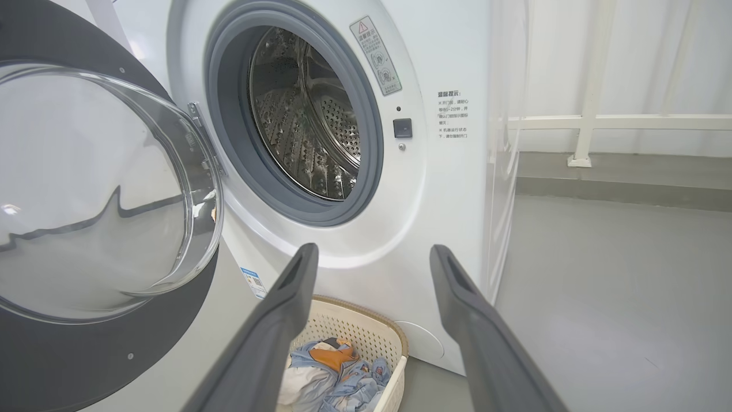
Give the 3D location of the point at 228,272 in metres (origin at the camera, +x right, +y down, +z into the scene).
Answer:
(-0.467, 0.223, 0.935)

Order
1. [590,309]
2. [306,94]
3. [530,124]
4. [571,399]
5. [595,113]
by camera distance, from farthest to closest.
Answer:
[530,124]
[595,113]
[306,94]
[590,309]
[571,399]

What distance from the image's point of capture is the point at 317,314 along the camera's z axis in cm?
58.7

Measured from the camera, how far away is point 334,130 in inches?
32.51

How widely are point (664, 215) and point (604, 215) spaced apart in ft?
0.521

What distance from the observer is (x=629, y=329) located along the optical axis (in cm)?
52.9

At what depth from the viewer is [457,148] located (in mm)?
301

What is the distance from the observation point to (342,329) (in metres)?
0.572

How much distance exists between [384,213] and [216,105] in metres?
0.340

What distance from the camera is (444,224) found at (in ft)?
1.153

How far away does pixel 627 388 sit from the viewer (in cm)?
43.7

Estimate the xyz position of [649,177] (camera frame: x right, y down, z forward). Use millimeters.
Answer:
(905, -93, 881)

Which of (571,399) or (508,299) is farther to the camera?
(508,299)

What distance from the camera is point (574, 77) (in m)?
0.975

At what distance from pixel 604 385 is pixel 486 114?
52.7cm

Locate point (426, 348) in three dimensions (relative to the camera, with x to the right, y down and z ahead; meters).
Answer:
(0.109, 0.260, 0.498)

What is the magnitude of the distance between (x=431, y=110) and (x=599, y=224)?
2.731ft

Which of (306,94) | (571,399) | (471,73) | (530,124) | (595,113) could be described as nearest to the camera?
(471,73)

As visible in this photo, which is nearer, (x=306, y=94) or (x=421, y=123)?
(x=421, y=123)

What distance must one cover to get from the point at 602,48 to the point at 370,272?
1.011 m

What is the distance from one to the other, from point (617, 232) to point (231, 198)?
1.017m

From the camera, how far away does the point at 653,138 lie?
993 millimetres

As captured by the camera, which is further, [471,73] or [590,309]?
[590,309]
